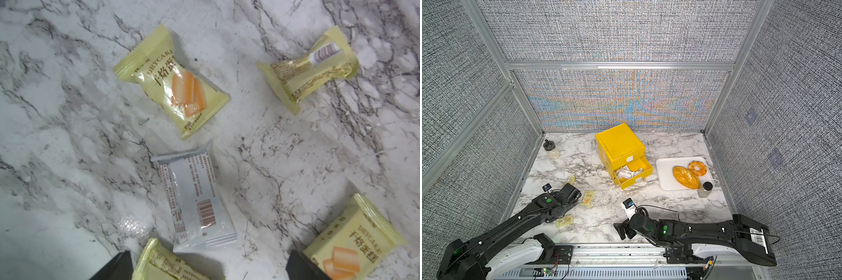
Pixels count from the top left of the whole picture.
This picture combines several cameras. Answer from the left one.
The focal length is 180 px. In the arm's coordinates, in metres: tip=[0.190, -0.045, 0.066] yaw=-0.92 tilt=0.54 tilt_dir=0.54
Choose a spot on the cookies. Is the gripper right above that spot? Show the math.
Cookies: at (172, 81)
Where the gripper would land: (203, 230)
Gap right in the image ~ -0.023 m
Gap up in the image ~ 0.108 m
Image right, in the arm's axes = (cos(yaw), sin(yaw)) = (cos(-0.92), sin(-0.92)) = (0.606, -0.796)
Image up, in the arm's axes = (-sin(yaw), cos(yaw)) = (0.796, 0.606)
Move = gap right * image right + gap up * image up = -0.023 * (0.606, -0.796) + 0.108 * (0.796, 0.606) = (0.072, 0.084) m
Goal = tip + move = (0.190, -0.045) + (0.072, 0.084) = (0.262, 0.039) m
Length of the move = sqrt(0.072**2 + 0.084**2) = 0.111 m
Lined up (within 0.02 m)? 0.111 >= 0.02, so no
